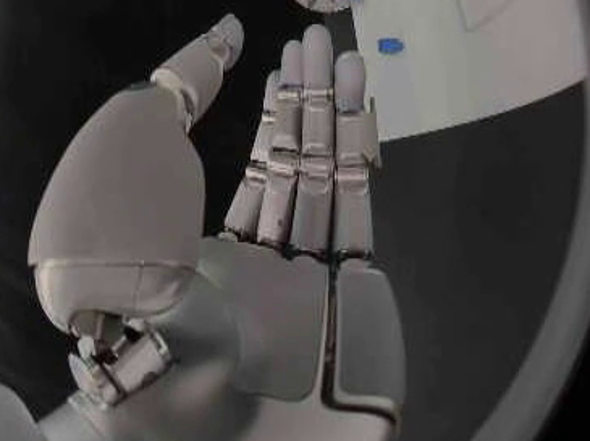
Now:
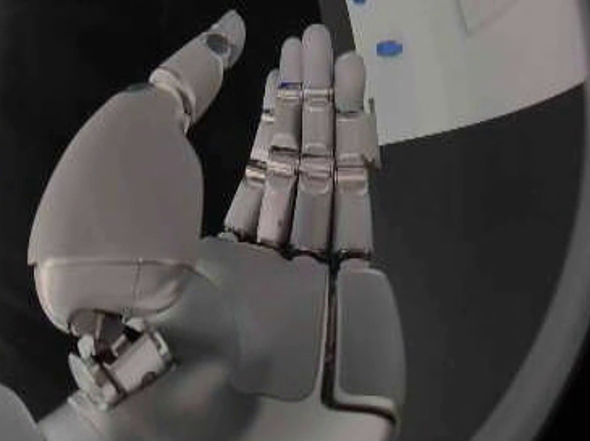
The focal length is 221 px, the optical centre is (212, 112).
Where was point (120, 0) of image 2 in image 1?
out of view
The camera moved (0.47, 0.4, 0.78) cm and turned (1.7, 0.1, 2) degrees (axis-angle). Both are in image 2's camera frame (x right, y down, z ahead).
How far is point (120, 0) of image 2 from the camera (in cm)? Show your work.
Match in image 1: out of view, so can't triangulate
Estimated depth ≈ 70.9 cm
